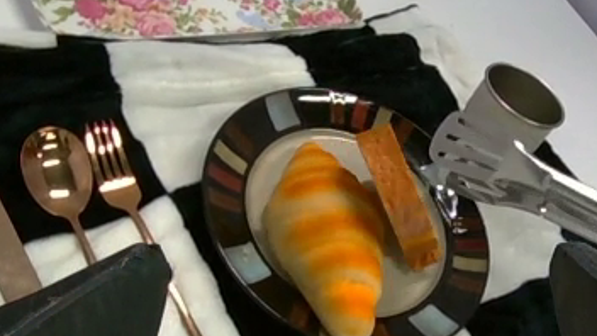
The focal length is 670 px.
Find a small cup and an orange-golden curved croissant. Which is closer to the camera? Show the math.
Small cup: at (509, 102), depth ~ 57.5 cm
Orange-golden curved croissant: at (321, 218), depth ~ 41.5 cm
Compare the depths: 41.5 < 57.5
Answer: orange-golden curved croissant
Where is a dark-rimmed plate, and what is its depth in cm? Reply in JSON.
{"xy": [428, 306], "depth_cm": 46.5}
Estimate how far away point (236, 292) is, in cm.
41.3
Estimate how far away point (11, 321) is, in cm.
9.5
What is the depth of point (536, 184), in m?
0.448
